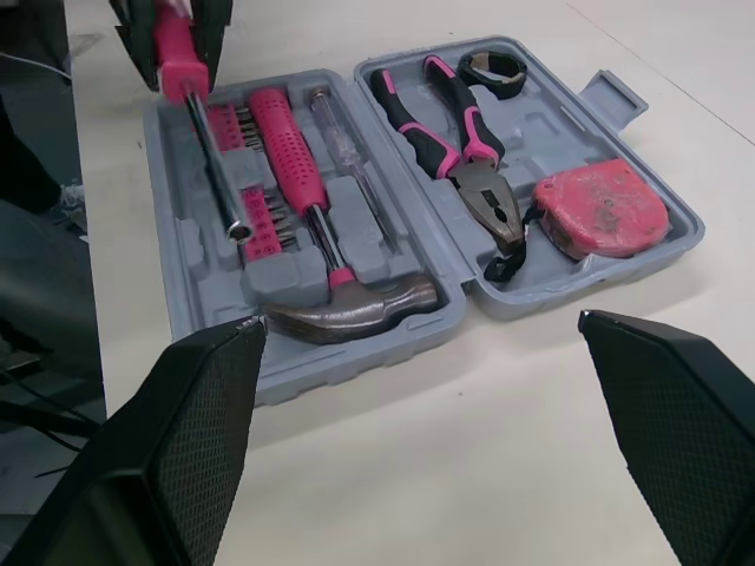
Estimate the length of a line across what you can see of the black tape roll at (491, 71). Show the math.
Real size ≈ 4.6 cm
Edge pixels: (463, 58), (523, 85)
Apparent size = √((523 − 463)² + (85 − 58)²) = 66 px
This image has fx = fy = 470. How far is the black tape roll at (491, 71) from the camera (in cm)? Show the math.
Distance = focal length × real size ÷ apparent size = 470 × 4.6 ÷ 66 = 32.8 cm
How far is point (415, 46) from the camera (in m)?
0.35
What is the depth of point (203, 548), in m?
0.07
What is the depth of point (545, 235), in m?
0.24
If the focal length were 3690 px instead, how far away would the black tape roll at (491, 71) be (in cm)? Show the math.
Distance = focal length × real size ÷ apparent size = 3690 × 4.6 ÷ 66 = 257.2 cm
